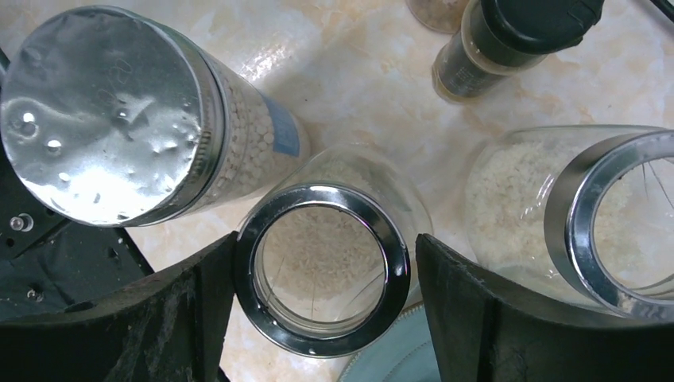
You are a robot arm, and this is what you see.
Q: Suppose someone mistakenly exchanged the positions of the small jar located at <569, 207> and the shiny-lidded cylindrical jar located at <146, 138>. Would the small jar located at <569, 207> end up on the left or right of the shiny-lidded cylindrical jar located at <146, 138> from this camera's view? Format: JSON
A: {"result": "left"}
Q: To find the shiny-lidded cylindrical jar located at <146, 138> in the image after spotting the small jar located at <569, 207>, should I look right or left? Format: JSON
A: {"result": "left"}
